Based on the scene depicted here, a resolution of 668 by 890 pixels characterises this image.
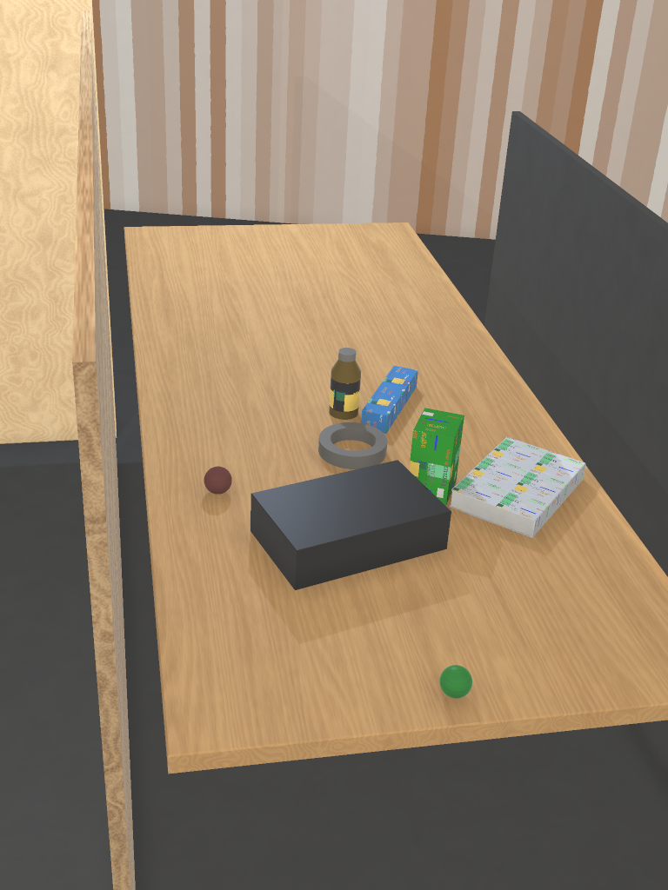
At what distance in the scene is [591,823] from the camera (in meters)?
2.040

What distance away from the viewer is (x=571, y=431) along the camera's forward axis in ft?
8.223

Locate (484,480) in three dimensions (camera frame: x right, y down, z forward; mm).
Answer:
(235, 55, 1715)

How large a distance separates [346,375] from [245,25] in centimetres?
301.0

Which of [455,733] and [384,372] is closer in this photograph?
[455,733]

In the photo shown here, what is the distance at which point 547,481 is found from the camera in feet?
5.651

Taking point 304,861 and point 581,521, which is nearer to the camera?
point 581,521

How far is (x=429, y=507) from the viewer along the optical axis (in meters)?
1.576

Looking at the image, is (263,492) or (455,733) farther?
(263,492)

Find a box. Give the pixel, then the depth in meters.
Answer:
[348, 523], 1.530 meters

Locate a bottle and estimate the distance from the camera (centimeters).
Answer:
(344, 386), 189.2 centimeters

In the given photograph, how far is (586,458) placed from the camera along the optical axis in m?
2.429

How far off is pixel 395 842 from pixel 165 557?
783mm

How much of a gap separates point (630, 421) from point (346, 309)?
63.0cm

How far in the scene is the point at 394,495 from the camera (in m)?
1.597

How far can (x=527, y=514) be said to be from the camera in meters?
1.639

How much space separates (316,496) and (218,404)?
16.99 inches

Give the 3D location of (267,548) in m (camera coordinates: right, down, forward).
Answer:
(-0.095, 0.148, 1.568)

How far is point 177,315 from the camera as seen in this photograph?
7.445ft
